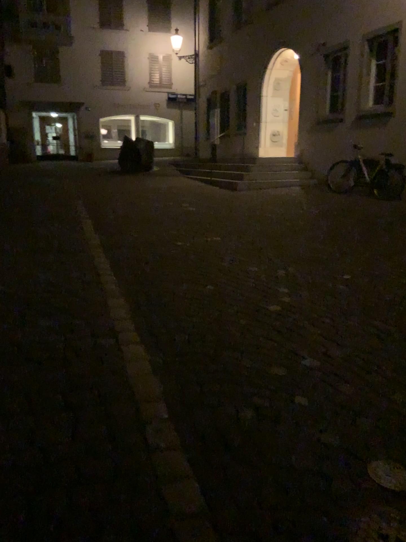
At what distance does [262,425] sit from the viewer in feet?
6.98

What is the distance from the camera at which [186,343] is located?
2955mm

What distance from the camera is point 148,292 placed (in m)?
3.86

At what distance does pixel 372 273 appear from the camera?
4383mm

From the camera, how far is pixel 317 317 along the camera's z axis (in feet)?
11.0

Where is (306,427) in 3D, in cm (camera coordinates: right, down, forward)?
(49, 76, 212)

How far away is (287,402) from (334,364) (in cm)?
52

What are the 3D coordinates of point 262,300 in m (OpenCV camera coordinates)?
(0.49, 0.29, 3.66)

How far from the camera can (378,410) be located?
2.24 metres

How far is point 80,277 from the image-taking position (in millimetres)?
4133

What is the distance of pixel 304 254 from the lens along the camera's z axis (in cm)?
498

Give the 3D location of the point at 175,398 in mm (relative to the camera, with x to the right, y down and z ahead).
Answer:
(-139, 695, 2359)

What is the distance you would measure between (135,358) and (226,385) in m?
0.59

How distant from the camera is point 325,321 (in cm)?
329

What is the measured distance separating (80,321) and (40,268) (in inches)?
53.9
